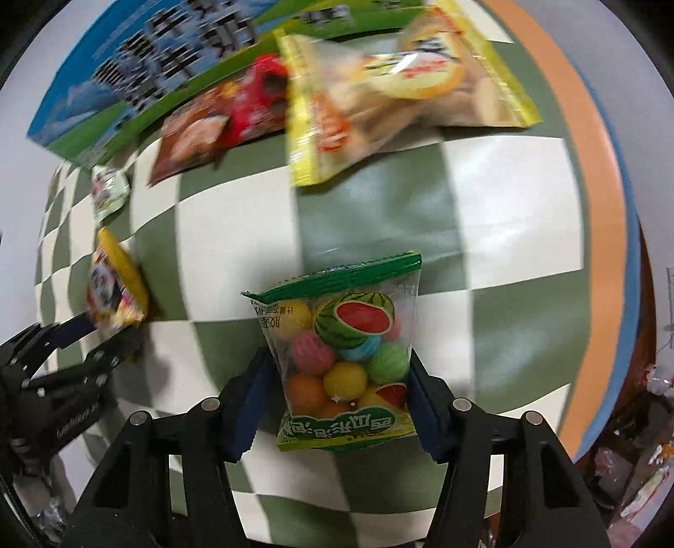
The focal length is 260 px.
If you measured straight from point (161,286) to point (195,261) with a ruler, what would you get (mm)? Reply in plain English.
The distance from point (161,286) to point (195,261) is 37 millimetres.

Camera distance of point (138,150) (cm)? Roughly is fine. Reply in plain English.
The estimated depth of point (138,150) from the camera is 15 centimetres.

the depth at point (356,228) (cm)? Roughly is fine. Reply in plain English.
Relative to the camera, point (356,228) sits at a depth of 12 centimetres.

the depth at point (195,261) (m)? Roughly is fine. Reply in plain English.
The estimated depth of point (195,261) from the camera is 0.13 metres.

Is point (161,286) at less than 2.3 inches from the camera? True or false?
false

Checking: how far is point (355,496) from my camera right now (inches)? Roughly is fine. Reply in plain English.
In this image, the depth of point (355,496) is roughly 5 inches.

